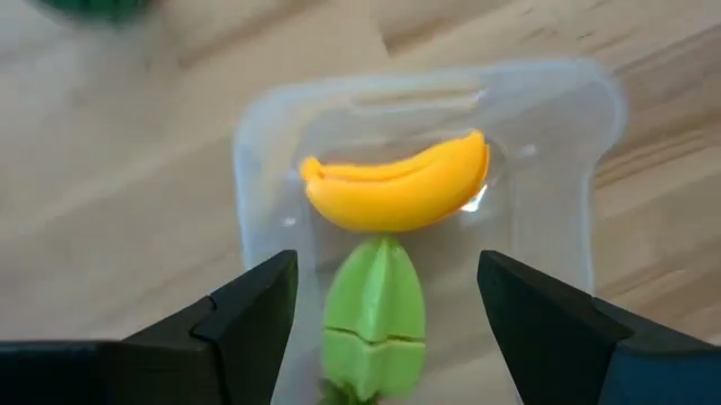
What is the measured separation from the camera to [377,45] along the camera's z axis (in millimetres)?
205

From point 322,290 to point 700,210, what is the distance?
22.1cm

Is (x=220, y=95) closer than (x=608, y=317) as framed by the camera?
No

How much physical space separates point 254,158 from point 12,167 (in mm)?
143

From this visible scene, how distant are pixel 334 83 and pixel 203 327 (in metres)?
0.171

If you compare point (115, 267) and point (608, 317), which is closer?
point (608, 317)

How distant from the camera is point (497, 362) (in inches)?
8.28

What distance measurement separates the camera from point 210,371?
0.056 meters

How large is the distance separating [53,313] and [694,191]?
0.380 meters

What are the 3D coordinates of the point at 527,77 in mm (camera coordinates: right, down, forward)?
(93, -73, 205)

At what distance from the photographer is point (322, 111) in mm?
207

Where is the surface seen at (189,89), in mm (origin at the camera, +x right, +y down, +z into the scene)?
(-99, -67, 208)

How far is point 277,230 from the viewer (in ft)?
0.687

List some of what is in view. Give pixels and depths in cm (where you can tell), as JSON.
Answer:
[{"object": "clear tupperware", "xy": [428, 83]}, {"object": "yellow banana", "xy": [394, 191], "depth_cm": 16.9}]

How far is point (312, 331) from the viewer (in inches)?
8.30

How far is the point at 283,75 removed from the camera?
0.678 feet

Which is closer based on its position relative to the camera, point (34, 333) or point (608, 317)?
point (608, 317)

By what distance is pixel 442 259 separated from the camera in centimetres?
20.9
